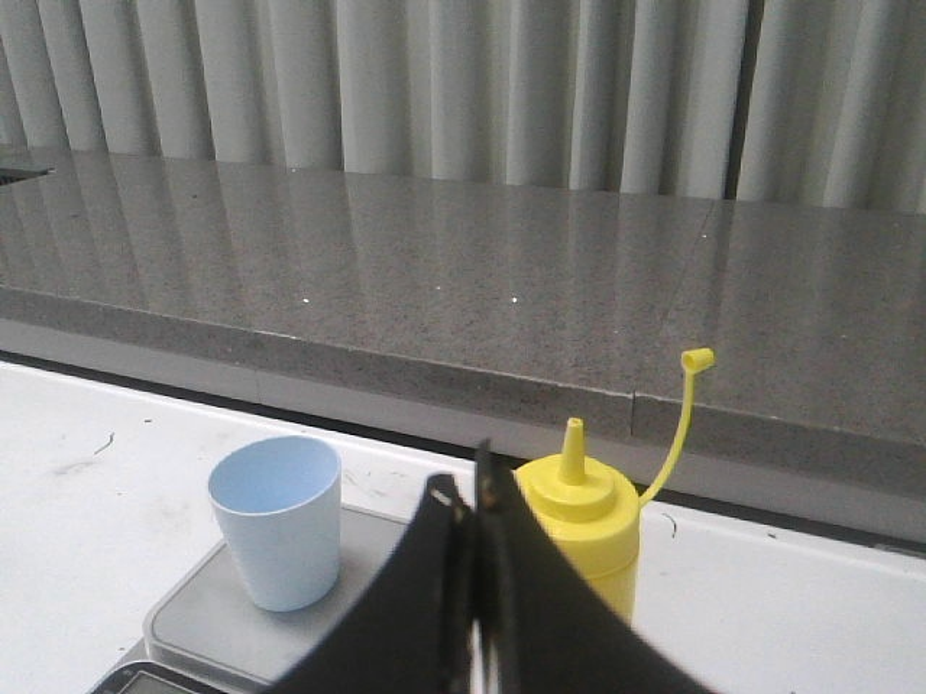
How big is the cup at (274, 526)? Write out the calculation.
Real size ≈ 10.0 cm
Endpoints: (274, 438), (274, 610)
Size in the image = 610 − 438 = 172 px
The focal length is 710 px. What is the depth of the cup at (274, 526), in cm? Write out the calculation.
Distance from the camera = focal length × real size ÷ size in the image = 710 × 10.0 ÷ 172 = 41.3 cm
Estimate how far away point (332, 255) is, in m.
0.860
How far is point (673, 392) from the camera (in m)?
0.542
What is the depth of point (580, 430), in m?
0.308
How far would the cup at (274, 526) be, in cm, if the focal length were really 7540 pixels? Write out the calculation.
Distance from the camera = focal length × real size ÷ size in the image = 7540 × 10.0 ÷ 172 = 438.4 cm
